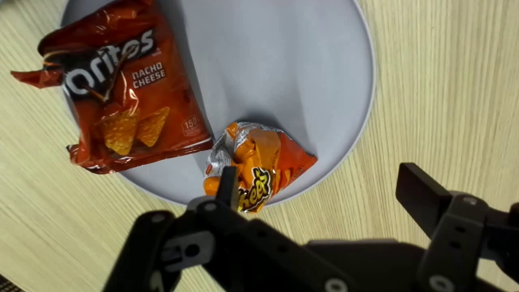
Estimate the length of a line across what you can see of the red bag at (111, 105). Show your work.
Physical size ≈ 12.2 cm
Edges: (80, 20), (134, 167)
Size in the image = √((134 - 80)² + (167 - 20)²) = 157 px
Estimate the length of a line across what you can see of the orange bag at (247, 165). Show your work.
Physical size ≈ 7.5 cm
Edges: (217, 141), (280, 191)
Size in the image = √((280 - 217)² + (191 - 141)²) = 80 px
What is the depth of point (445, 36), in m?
0.249
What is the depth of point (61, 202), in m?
0.337
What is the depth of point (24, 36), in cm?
23.8
